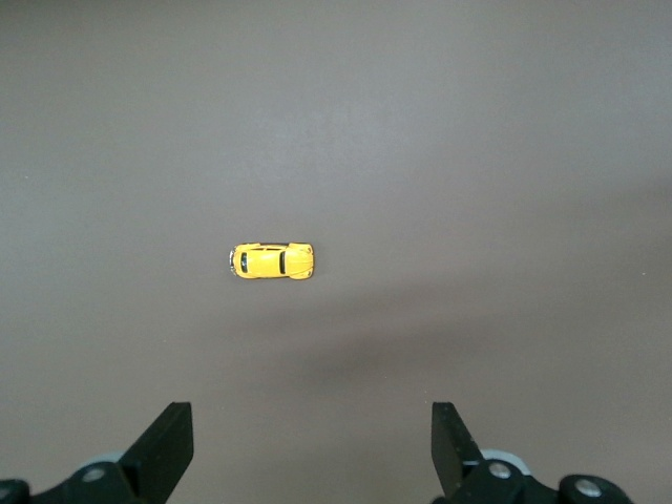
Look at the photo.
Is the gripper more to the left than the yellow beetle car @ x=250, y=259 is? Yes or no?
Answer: No.
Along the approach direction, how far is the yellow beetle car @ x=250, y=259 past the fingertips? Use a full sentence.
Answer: Along the tool axis, the yellow beetle car @ x=250, y=259 sits beyond the tool tip by 0.359 metres.
